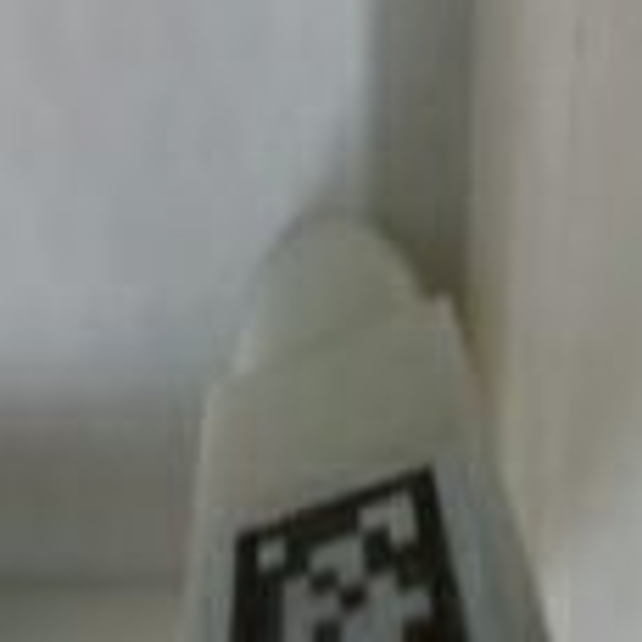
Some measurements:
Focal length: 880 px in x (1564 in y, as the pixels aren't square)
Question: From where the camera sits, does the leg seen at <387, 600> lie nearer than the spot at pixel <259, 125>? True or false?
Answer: true

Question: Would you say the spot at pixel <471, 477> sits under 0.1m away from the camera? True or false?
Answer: true

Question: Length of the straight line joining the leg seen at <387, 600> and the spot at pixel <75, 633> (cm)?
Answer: 7.5cm

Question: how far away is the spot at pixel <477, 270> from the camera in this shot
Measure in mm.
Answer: 127mm

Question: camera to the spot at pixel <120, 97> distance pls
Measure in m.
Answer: 0.129m

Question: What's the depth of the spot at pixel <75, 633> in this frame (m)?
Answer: 0.136m

